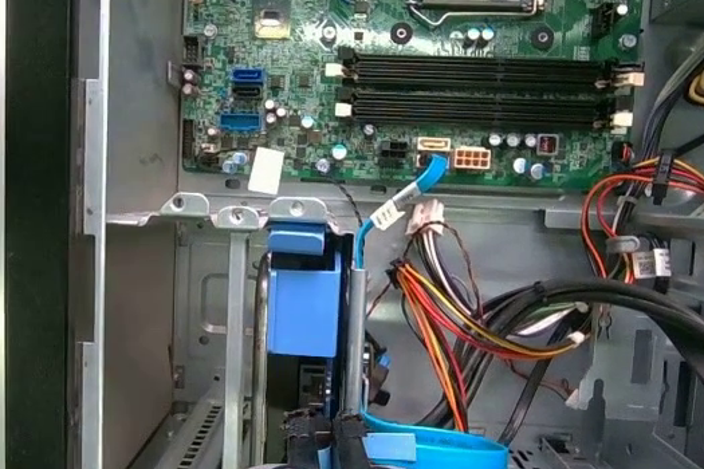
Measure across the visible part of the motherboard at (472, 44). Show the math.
Actual size ≈ 25.0 cm
Edges: (184, 36), (638, 49)
Size in the image = √((638 − 184)² + (49 − 36)²) = 454 px
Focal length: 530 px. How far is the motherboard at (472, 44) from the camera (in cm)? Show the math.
Distance from the camera = focal length × actual size / size in the image = 530 × 25.0 / 454 = 29.2 cm
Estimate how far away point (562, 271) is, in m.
0.308
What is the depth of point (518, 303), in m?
0.259
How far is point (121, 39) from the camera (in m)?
0.229
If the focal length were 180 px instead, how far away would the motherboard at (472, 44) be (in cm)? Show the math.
Distance from the camera = focal length × actual size / size in the image = 180 × 25.0 / 454 = 9.9 cm
